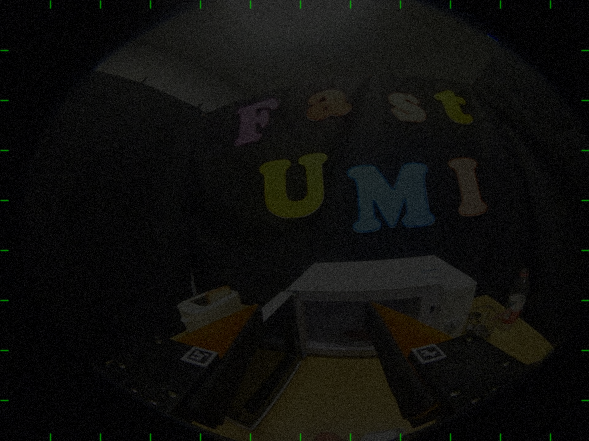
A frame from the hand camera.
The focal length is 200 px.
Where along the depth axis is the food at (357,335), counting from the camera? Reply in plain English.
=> The photo places the food at (357,335) at a depth of 15.8 in.
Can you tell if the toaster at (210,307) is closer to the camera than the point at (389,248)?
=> Yes.
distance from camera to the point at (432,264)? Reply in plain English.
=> Judging by eye, the point at (432,264) is 15.8 in from the camera.
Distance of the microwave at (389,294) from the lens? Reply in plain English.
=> The distance between the lens and the microwave at (389,294) is 11.7 in.
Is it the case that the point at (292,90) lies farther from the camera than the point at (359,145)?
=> Yes.
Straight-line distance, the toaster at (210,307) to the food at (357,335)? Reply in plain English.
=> Straight-line distance, the toaster at (210,307) to the food at (357,335): 15.9 in.
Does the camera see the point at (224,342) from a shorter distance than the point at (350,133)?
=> Yes.
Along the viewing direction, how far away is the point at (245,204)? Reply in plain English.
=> From the lens, the point at (245,204) is about 35.6 in away.
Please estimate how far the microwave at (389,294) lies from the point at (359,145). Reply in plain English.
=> In the real scene, the microwave at (389,294) and the point at (359,145) are separated by 28.3 in, point to point.
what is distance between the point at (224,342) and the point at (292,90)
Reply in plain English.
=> The distance of the point at (224,342) from the point at (292,90) is about 49.5 in.
